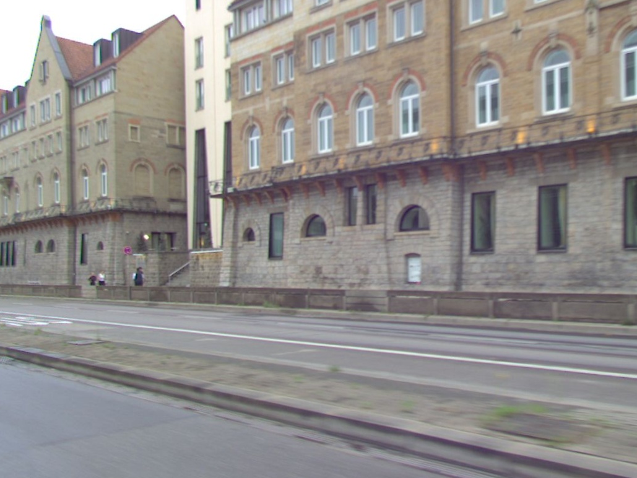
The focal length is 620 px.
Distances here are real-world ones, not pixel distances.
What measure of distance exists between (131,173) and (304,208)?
2174cm

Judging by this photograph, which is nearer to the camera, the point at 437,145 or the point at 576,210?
the point at 576,210

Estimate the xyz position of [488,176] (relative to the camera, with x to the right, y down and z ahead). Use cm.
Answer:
(650, -230, 2299)

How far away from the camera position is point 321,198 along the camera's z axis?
2895 cm

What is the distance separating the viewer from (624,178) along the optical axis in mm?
19081

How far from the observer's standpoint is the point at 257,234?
3341cm

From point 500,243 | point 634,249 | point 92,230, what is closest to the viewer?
point 634,249

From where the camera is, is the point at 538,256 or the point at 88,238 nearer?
the point at 538,256

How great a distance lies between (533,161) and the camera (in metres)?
21.6

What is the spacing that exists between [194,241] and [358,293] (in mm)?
27732

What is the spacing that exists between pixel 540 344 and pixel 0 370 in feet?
35.1

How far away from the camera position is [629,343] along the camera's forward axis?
43.1ft

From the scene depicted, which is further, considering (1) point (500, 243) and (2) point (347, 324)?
(1) point (500, 243)

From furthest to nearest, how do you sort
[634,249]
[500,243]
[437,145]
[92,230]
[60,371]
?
1. [92,230]
2. [437,145]
3. [500,243]
4. [634,249]
5. [60,371]

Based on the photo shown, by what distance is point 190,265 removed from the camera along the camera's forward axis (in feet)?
129

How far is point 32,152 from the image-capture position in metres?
56.9

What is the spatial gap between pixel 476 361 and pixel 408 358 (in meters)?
1.24

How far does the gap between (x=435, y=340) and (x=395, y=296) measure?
6.66 meters

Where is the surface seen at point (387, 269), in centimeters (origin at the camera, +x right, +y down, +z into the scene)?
(293, 122, 2557)

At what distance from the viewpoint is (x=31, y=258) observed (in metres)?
55.9

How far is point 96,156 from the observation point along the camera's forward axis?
48766mm

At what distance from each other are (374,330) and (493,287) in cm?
673

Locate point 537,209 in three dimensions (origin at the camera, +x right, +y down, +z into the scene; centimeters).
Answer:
(786, -103, 2138)
